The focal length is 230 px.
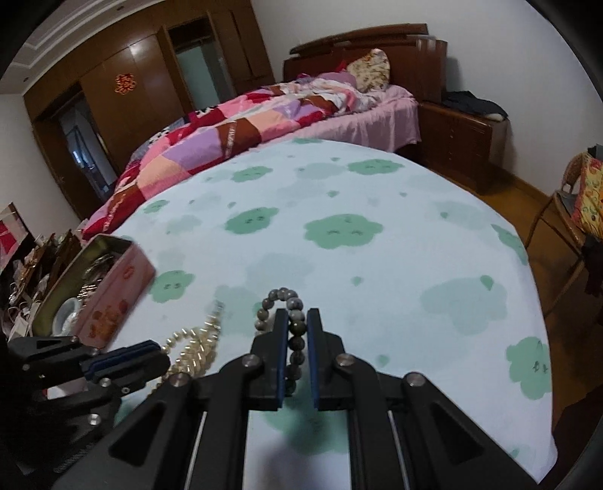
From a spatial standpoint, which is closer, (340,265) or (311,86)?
(340,265)

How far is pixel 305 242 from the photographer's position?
213 mm

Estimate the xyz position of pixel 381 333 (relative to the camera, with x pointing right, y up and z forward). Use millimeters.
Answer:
(56, -49, 135)

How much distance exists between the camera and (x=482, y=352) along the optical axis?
0.097 meters

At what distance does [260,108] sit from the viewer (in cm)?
105.2

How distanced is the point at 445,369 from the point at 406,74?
176.7 centimetres

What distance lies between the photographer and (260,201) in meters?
0.282

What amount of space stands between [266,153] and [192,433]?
1.342 ft

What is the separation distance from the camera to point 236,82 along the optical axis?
8.339 feet

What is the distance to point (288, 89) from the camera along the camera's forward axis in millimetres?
1327

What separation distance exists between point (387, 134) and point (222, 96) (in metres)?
3.205

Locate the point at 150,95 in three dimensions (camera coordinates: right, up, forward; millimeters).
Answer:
(-1935, 2181, 2088)

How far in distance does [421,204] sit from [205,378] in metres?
0.224

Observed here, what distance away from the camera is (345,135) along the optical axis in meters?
1.002

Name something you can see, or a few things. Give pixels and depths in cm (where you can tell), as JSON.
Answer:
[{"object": "grey-brown bead bracelet", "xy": [292, 301]}, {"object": "bed", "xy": [264, 113], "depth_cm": 98.3}]

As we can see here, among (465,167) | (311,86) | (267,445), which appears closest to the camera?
(267,445)

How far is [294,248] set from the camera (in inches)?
8.29
